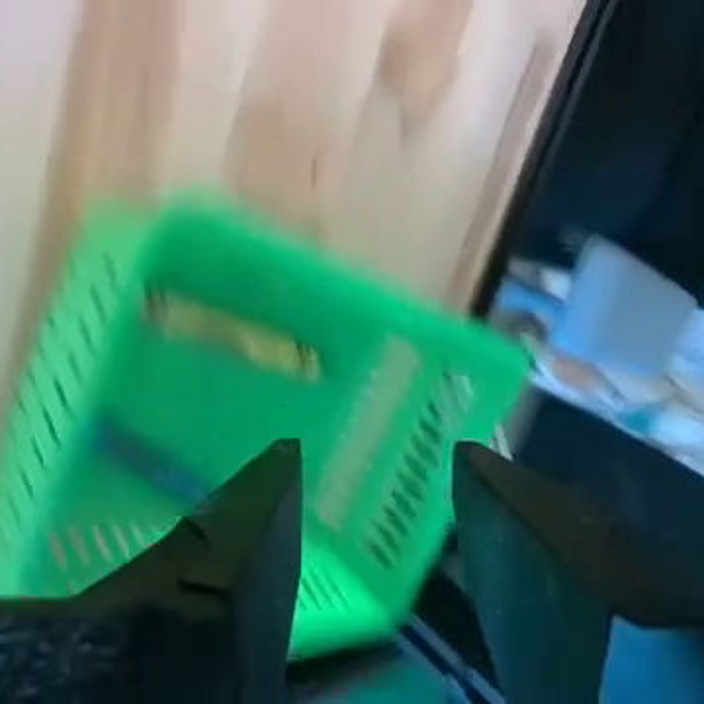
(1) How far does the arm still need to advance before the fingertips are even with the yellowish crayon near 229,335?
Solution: 9.4 cm
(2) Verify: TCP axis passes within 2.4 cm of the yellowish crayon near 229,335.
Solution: no
